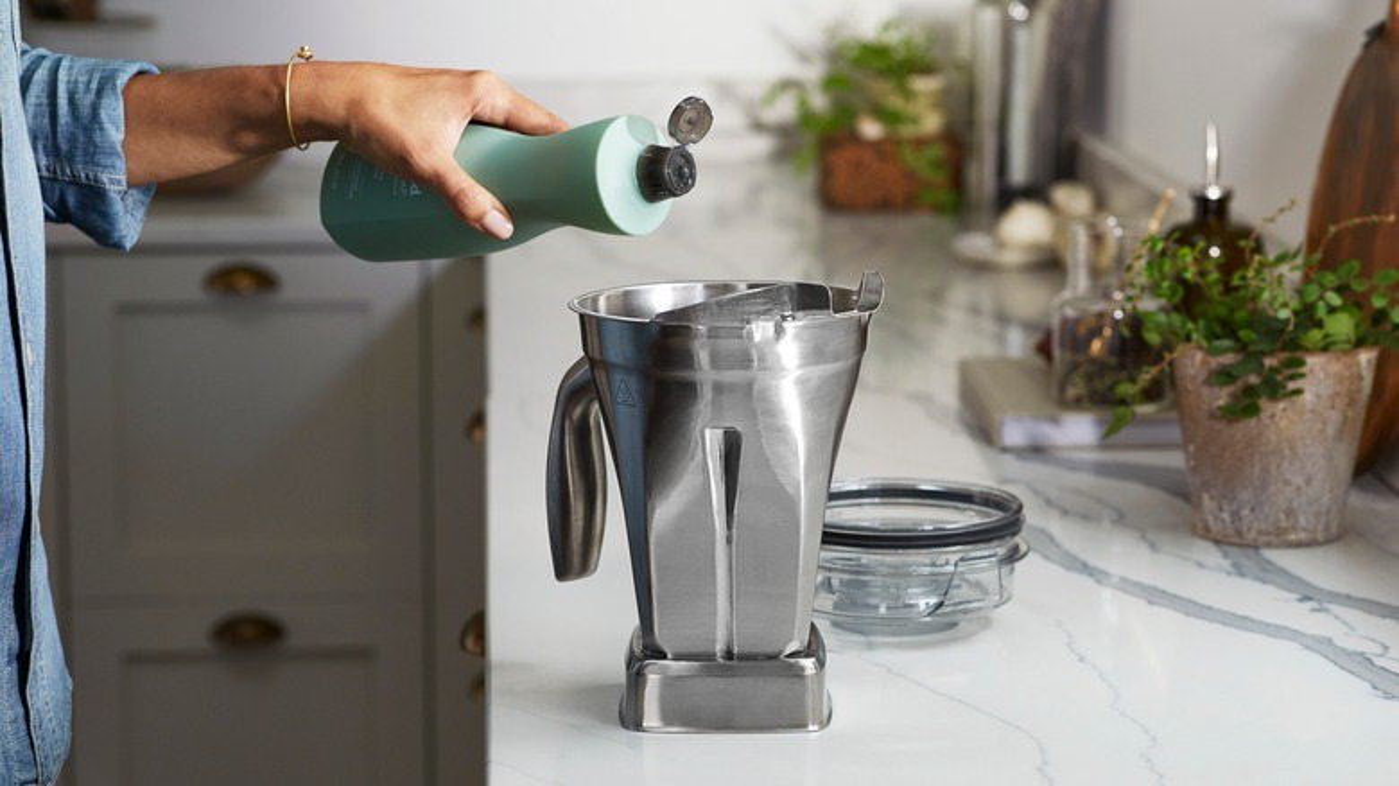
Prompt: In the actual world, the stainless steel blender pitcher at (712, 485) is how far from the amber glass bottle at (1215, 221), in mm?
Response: 819

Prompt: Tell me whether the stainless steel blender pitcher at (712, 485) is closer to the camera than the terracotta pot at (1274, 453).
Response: yes

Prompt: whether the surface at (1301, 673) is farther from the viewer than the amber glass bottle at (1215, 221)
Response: no

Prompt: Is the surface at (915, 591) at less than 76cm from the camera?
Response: no

